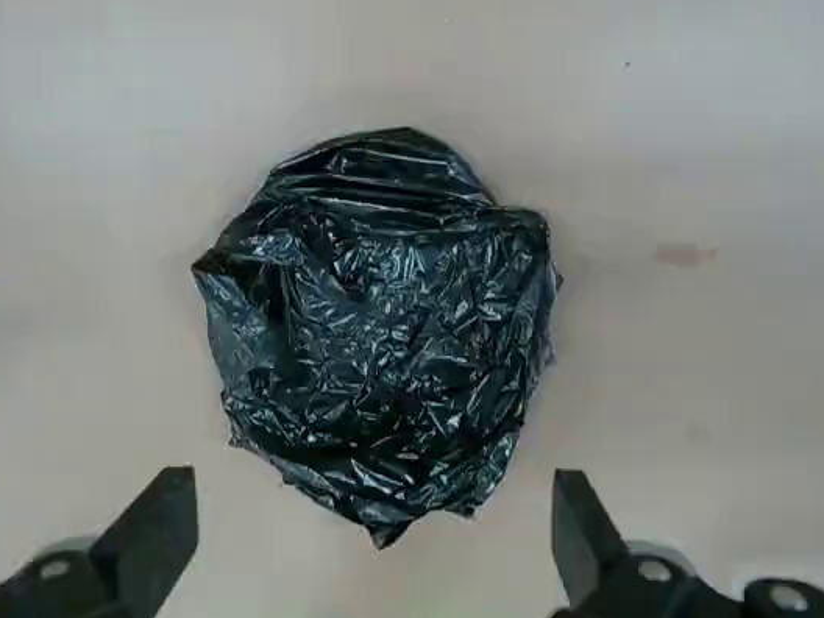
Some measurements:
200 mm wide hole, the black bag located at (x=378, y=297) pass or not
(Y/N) N.
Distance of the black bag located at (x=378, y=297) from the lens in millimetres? 586 mm.
